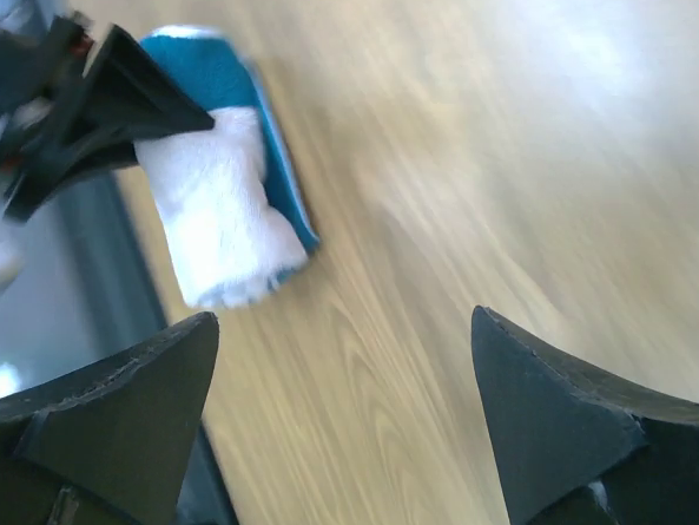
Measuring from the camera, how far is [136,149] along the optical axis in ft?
0.974

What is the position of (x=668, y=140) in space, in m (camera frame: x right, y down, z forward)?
(0.139, -0.053, 0.197)

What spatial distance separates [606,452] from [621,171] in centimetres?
18.0

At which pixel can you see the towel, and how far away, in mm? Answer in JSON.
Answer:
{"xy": [223, 216], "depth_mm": 279}

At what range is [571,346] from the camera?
229 mm

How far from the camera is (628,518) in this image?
0.065m

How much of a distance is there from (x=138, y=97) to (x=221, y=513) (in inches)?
14.05

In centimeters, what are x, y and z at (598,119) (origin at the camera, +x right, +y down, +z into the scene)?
(11.6, -6.6, 21.2)

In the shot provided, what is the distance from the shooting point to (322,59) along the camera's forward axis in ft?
0.996

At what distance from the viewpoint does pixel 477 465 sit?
0.266 metres

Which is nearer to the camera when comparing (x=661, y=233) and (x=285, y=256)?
(x=661, y=233)

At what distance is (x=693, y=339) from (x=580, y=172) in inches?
3.49

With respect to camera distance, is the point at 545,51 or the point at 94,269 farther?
the point at 94,269

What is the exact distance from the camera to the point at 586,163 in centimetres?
21.7

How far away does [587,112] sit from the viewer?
21.5 centimetres

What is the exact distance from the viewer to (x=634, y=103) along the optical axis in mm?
203

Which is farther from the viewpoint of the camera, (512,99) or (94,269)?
(94,269)

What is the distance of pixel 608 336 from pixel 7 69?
0.312 m
